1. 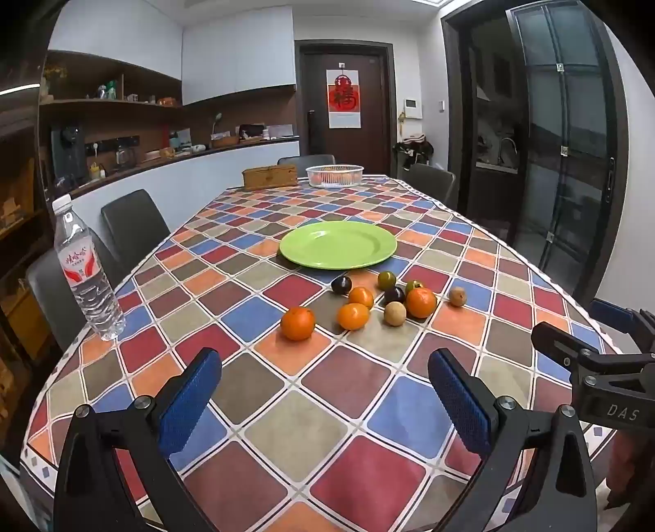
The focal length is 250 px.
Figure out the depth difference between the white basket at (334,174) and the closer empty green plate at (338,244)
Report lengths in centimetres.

Approx. 49.8 cm

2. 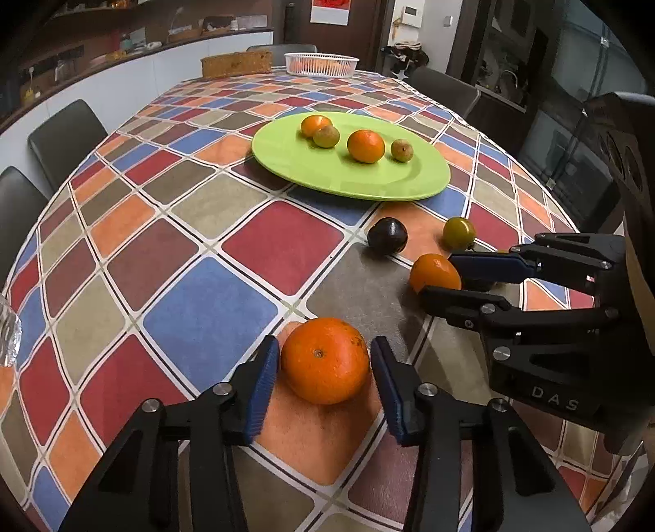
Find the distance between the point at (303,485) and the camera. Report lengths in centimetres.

Approx. 8.9 cm

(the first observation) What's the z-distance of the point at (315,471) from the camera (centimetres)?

Approx. 15.3 cm

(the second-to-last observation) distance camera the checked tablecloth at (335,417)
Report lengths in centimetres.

Approx. 19.7 cm

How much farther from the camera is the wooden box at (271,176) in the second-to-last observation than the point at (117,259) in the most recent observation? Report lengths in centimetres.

92.2 cm

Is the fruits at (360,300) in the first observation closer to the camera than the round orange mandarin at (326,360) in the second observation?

Nope

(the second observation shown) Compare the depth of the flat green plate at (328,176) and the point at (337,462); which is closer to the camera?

The point at (337,462)

